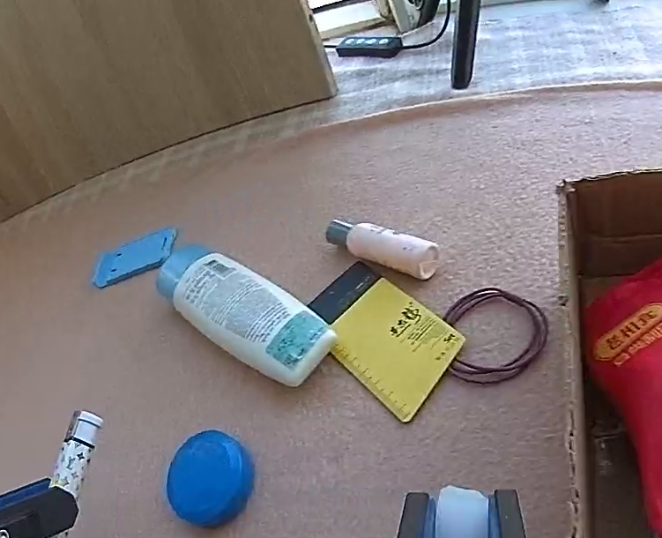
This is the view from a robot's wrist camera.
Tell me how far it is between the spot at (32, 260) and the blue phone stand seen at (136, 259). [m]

Approximately 0.210 m.

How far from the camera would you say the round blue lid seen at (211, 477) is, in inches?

Approximately 9.9 in.

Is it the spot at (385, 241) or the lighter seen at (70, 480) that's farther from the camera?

The spot at (385, 241).

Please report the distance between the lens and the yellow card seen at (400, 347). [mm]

Approximately 265 mm.

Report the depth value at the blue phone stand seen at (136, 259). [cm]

Approximately 41.8 cm.

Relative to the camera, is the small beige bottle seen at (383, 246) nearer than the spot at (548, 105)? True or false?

True.

